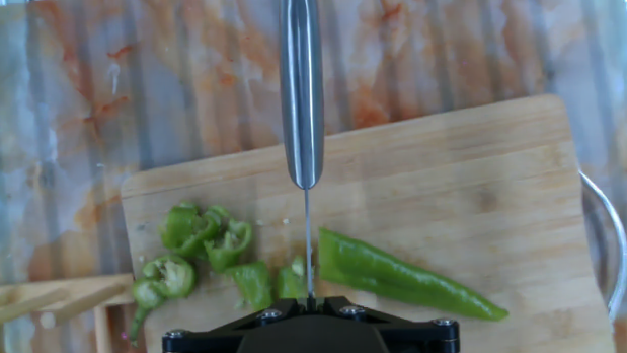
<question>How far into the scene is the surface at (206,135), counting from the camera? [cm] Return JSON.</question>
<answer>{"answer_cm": 36.5}</answer>
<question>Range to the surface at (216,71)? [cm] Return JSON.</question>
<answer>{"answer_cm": 36.8}</answer>
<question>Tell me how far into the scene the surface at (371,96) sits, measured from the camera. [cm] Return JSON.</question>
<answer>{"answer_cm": 36.3}</answer>
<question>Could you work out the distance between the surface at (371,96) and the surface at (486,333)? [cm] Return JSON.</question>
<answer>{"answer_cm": 19.7}</answer>
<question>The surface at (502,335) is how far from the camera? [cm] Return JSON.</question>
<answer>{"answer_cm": 33.3}</answer>
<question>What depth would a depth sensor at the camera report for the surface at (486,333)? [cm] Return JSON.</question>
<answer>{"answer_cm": 33.3}</answer>
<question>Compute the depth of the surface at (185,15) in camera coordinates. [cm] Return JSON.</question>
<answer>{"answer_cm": 37.2}</answer>
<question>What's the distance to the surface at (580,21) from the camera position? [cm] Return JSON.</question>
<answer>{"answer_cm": 36.1}</answer>
